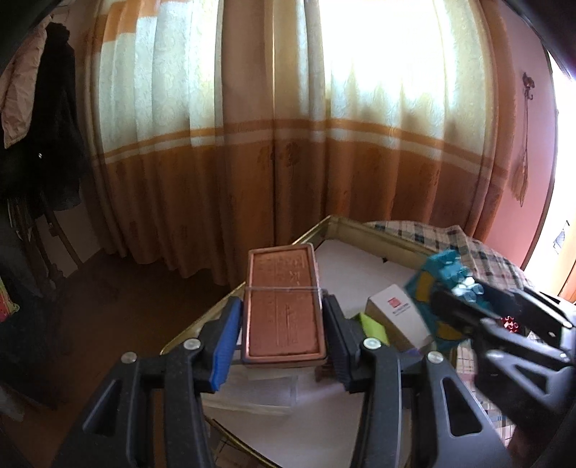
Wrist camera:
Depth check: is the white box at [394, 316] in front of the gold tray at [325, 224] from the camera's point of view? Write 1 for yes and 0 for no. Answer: 1
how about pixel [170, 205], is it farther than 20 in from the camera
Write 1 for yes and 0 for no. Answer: 1
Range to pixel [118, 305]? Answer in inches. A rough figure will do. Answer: ~37 in
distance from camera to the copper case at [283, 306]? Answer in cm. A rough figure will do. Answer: ~11 cm
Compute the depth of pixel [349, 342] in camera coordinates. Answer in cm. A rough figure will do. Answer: ~8 cm
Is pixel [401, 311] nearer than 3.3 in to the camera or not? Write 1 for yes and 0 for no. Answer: 0
